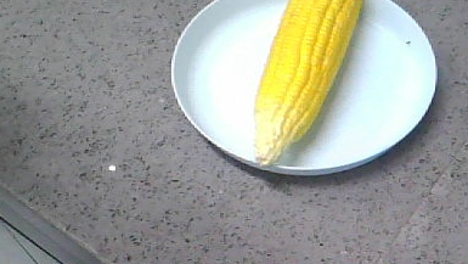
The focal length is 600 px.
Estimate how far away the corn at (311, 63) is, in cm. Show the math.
True size ≈ 4.6 cm
Edge pixels: (270, 49), (336, 73)
Size in the image = √((336 - 270)² + (73 - 49)²) = 70 px
Distance = focal length · true size / size in the image = 600 · 4.6 / 70 = 39.4 cm
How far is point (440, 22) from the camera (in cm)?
47.4
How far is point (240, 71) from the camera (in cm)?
43.4
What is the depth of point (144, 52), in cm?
44.7
